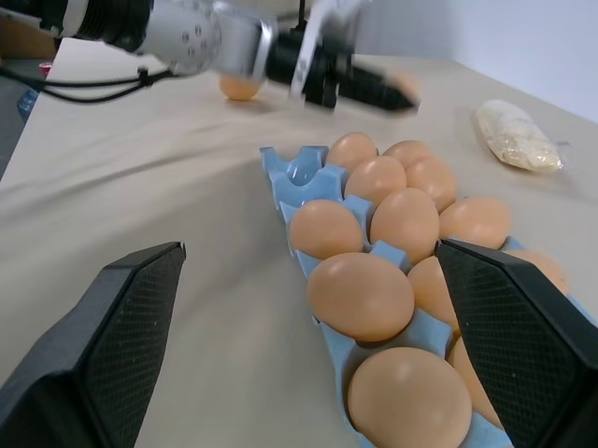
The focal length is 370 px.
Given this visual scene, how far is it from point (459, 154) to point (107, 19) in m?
0.38

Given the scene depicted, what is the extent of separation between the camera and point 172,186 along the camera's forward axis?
316 millimetres

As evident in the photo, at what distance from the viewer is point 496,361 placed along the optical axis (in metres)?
0.07

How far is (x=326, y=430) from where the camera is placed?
16.4cm

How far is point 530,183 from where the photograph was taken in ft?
1.32

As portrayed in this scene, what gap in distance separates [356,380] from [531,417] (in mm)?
107

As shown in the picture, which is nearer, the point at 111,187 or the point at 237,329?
the point at 237,329

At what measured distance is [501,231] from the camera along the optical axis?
0.836ft

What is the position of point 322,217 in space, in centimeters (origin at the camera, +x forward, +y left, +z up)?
(22.8, -1.8, 0.2)

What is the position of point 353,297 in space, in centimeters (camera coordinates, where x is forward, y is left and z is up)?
(18.2, -3.0, -3.7)

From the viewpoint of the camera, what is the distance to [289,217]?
0.873 ft

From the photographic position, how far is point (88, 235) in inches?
10.11

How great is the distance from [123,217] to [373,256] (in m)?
0.19

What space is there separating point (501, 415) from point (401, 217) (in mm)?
174

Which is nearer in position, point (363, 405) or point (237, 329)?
point (363, 405)

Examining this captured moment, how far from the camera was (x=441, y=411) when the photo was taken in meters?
0.14

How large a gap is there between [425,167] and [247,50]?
17.3cm

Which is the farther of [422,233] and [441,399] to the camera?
[422,233]

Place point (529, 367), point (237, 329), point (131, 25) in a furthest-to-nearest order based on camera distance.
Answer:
point (131, 25) → point (237, 329) → point (529, 367)

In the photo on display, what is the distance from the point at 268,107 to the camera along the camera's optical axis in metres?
0.48

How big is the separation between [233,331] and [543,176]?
405mm

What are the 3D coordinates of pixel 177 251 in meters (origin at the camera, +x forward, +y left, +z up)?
(0.098, 0.031, -0.008)

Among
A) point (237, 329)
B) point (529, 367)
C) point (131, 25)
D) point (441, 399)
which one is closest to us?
point (529, 367)
